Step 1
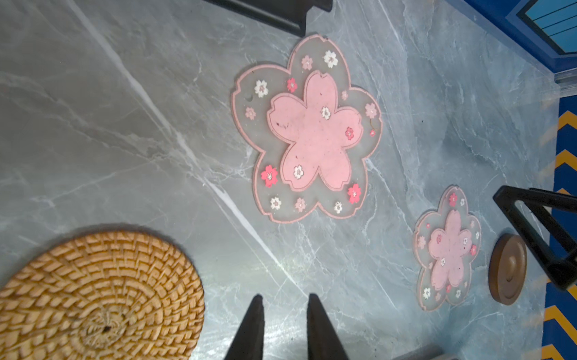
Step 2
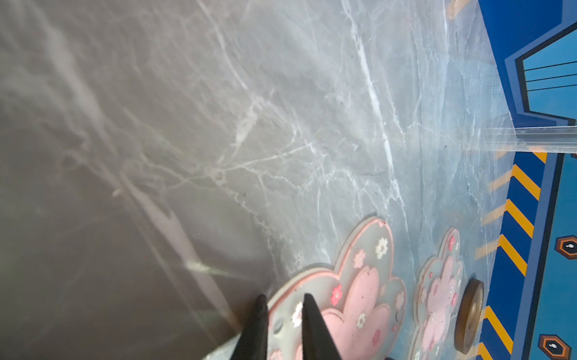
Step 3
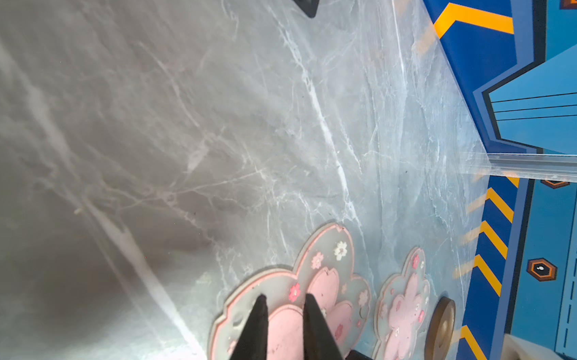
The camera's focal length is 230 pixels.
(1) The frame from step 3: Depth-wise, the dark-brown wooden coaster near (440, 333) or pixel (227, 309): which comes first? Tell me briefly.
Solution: Closer: pixel (227, 309)
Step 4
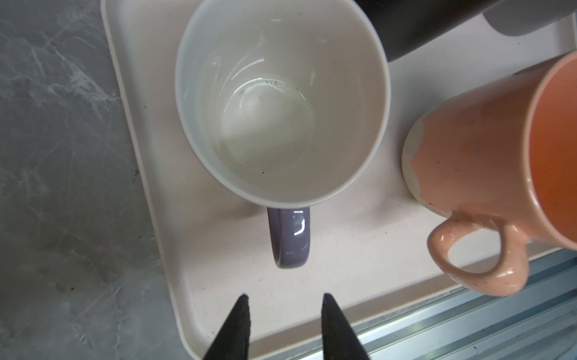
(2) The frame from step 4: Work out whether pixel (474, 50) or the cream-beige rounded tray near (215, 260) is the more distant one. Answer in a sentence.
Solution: Pixel (474, 50) lies farther out.
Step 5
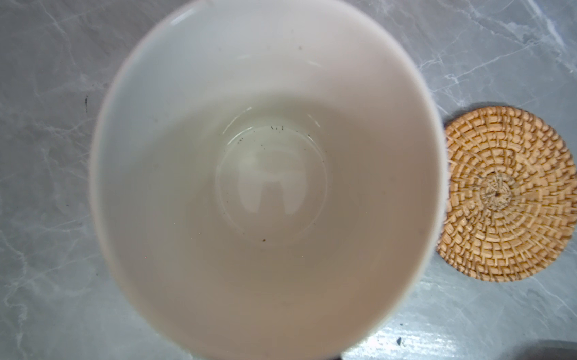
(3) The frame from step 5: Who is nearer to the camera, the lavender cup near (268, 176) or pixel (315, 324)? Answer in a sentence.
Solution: It looks like pixel (315, 324) is nearer.
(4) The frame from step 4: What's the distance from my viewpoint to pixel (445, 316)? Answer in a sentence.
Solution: The depth is 213 mm.
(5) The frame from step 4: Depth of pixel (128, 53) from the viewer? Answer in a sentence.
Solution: Pixel (128, 53) sits about 153 mm away.
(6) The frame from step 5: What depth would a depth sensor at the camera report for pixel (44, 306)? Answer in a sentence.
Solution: The camera is 146 mm from pixel (44, 306).
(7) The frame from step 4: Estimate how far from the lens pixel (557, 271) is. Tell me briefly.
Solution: Somewhere near 234 mm.
